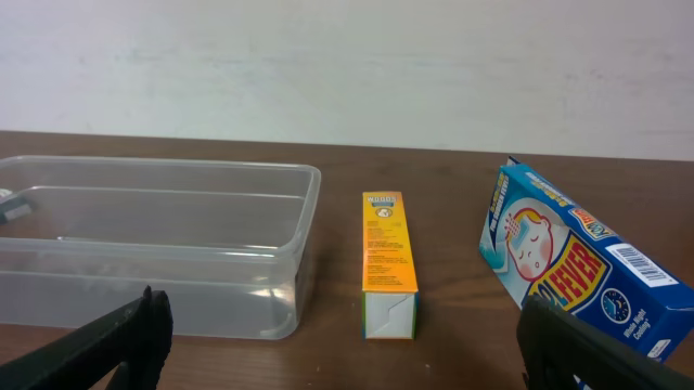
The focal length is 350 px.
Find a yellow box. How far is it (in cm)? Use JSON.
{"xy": [388, 283], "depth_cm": 25.8}
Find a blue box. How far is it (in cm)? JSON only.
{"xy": [557, 256], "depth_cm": 26.4}
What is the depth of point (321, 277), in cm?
34.2
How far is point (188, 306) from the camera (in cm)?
25.7
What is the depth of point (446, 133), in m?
0.579
